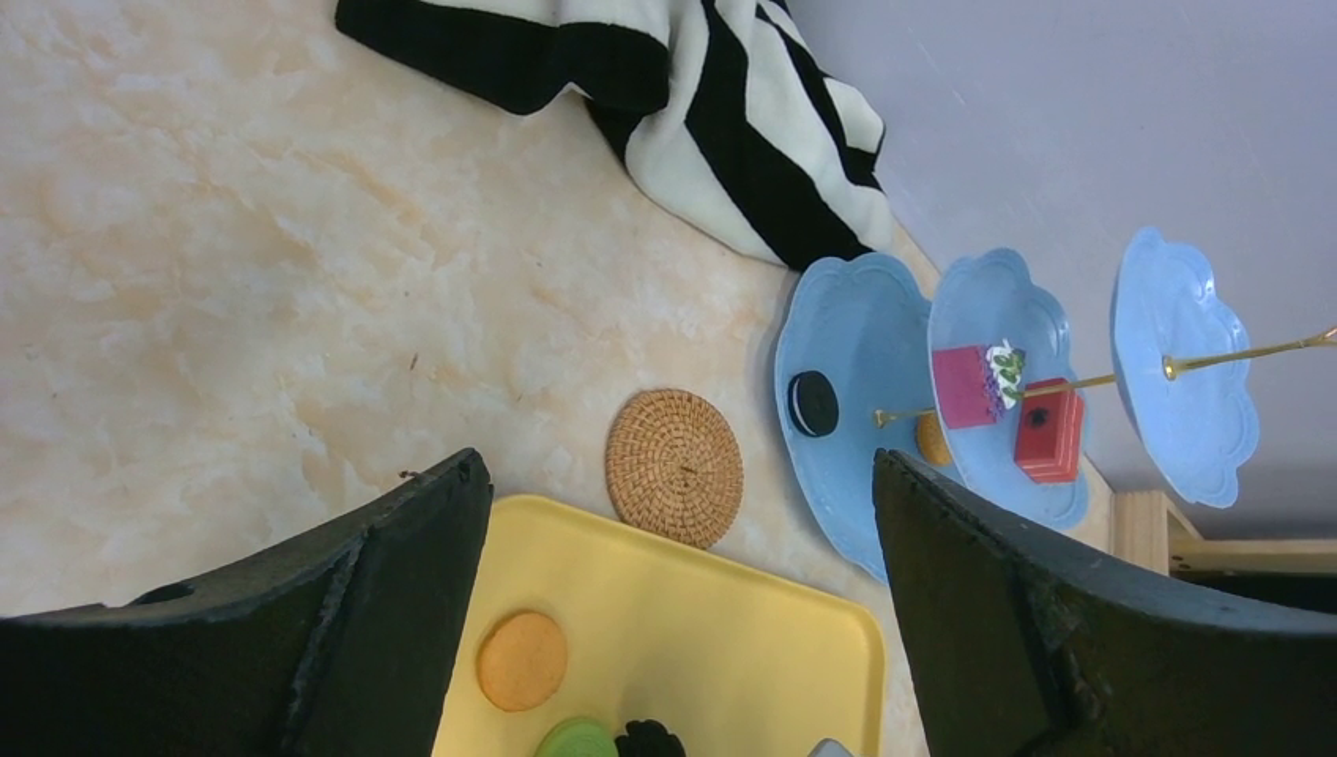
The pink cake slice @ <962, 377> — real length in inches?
1.9 in
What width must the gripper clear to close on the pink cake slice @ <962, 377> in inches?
1.2 in
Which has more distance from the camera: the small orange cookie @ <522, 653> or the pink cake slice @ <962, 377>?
the pink cake slice
